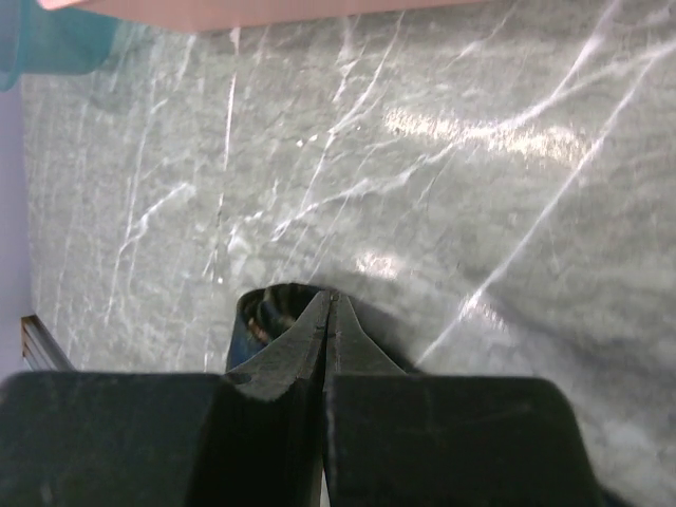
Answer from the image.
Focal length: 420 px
Q1. More than 10 cm between the camera and the point at (565, 298)? Write 1 for yes and 0 for no.
A1. 1

Q2. How far does the camera sit from the point at (626, 311)? (in centimeters) No need to be exact. Reply in plain English.
A2. 14 cm from the camera.

Q3. please estimate depth for the point at (630, 175)
(in centimeters) No need to be exact. Reply in plain English.
A3. It's roughly 13 cm from the lens.

Q4. Compared with the point at (593, 62), is the point at (172, 200) farther from the camera? Write 1 for yes and 0 for no.
A4. 1

Q5. Ranking the point at (289, 189) and the point at (423, 120) by distance from the camera, which comes out farther? Reply in plain English.
A5. The point at (289, 189) is the more distant one.

Q6. The point at (423, 120) to the point at (565, 298), how far? (in centimeters) No need to be exact. Reply in plain English.
A6. roughly 9 cm

Q7. Distance from the point at (593, 62) to the point at (289, 189)? (in centimeters) No need to be exact. Reply in plain English.
A7. The distance is about 15 cm.

